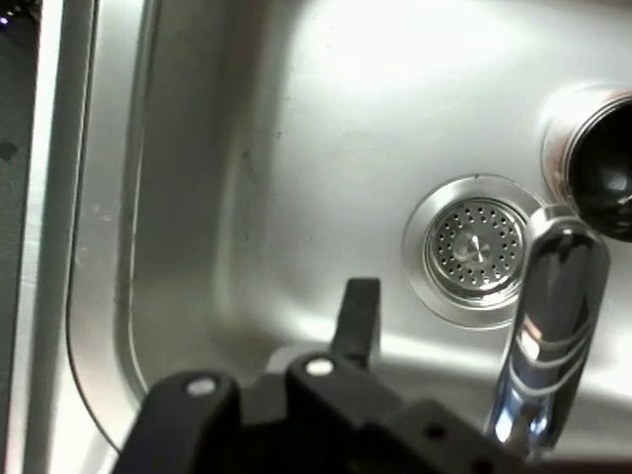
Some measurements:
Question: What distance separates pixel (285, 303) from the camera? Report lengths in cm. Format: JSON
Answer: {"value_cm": 51.8}

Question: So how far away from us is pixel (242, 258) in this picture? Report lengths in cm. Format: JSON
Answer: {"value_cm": 50.7}

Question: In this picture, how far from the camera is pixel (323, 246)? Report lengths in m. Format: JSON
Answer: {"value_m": 0.508}

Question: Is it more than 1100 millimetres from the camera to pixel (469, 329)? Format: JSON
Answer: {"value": false}

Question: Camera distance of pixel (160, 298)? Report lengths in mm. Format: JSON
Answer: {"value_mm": 420}

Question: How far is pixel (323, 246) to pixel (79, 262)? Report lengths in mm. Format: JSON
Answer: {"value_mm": 184}

